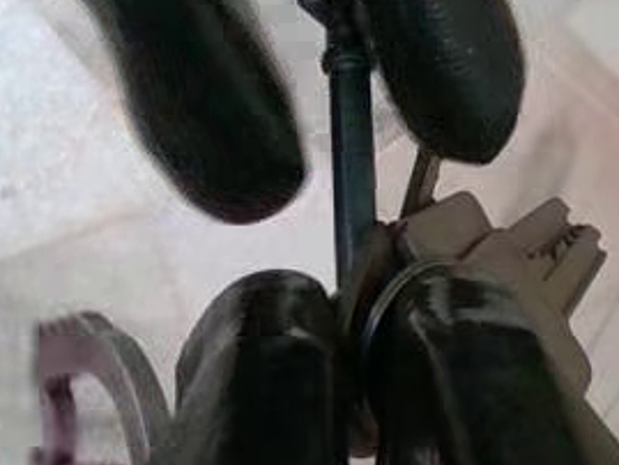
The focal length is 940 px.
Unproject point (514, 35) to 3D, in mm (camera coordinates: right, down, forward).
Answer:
(22, -22, 103)

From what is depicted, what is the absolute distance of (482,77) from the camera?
0.099 metres

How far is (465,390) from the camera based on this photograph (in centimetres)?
7.0

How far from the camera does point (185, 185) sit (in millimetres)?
99

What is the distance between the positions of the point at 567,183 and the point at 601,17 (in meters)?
0.200

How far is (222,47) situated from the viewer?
0.097 m

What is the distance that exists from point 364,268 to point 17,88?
774 millimetres

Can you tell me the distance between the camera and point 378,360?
0.300 feet

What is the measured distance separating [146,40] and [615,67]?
0.968 meters

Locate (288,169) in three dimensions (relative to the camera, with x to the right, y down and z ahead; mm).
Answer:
(-2, -7, 99)

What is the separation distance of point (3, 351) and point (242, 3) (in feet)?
2.313

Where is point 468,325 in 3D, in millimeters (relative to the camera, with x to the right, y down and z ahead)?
(14, 8, 80)

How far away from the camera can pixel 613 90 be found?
38.53 inches

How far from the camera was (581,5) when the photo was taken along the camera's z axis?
1.001 metres

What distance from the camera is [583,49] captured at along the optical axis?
0.986 meters

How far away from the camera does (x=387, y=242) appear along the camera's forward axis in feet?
0.367

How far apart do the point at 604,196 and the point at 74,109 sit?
20.60 inches
